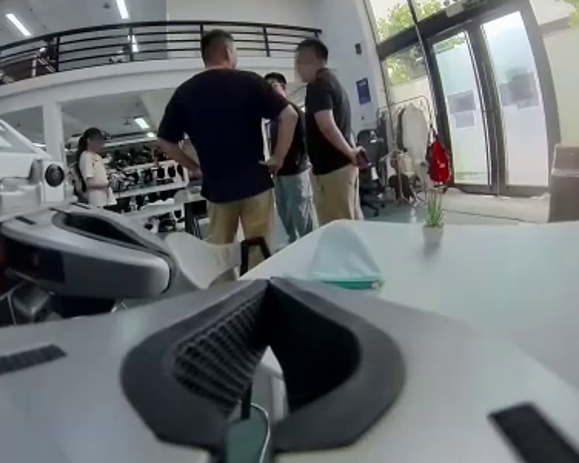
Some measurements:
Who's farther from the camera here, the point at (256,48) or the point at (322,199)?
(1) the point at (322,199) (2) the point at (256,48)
2
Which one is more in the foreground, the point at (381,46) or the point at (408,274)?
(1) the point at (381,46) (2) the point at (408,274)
2
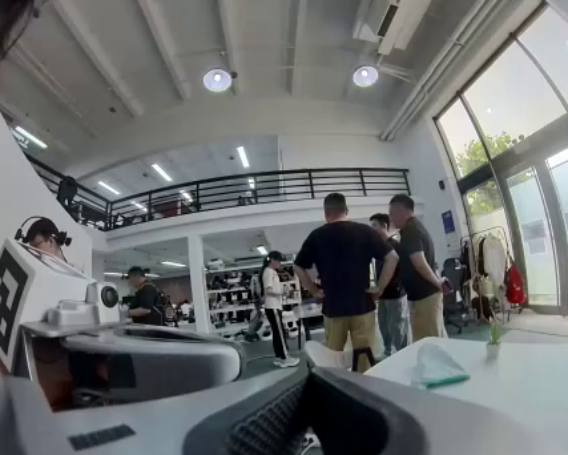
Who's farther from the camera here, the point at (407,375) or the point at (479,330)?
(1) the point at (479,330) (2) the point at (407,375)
1
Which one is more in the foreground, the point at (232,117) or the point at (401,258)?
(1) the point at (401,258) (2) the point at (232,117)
1
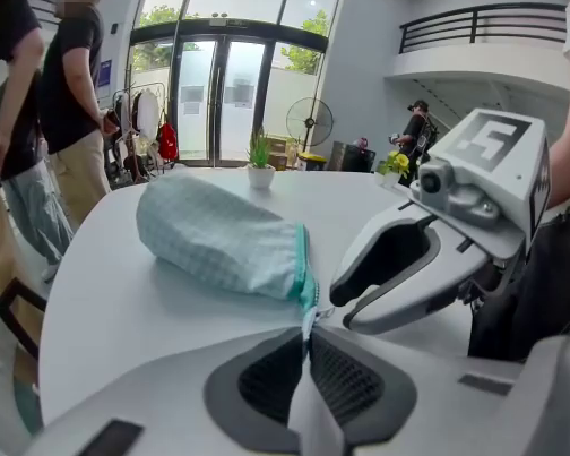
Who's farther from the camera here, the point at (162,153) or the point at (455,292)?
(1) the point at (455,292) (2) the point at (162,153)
2
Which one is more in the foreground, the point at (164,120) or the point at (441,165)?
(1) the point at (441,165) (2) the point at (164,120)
1
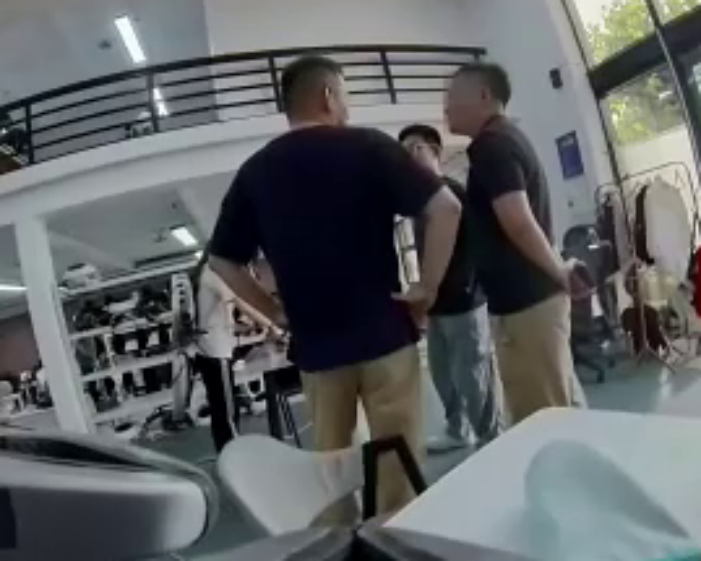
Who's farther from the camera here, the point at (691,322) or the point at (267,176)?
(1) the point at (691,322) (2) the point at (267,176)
1
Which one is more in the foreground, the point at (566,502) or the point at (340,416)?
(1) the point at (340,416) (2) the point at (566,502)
2
